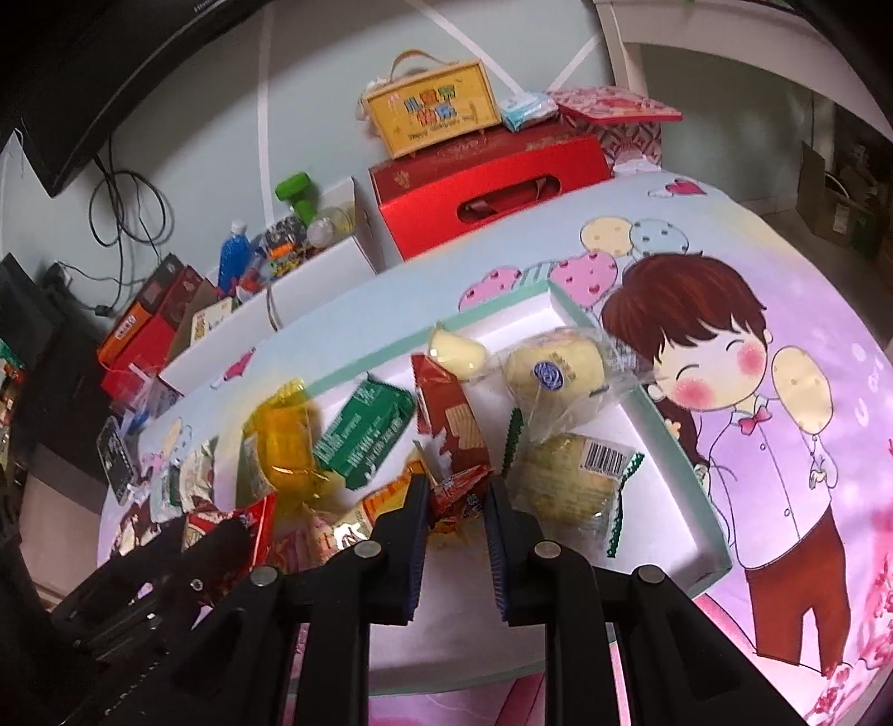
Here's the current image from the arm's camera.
What's the physical length of the green packet located at [377, 414]? [cm] Number only.
Answer: 7.2
Between the white tray located at [457, 644] and the green packet located at [377, 414], what's the distance? [cm] Number only.
Answer: 15.7
The white tray located at [457, 644] and the green packet located at [377, 414]: which of them is farther from the lens?
Answer: green packet
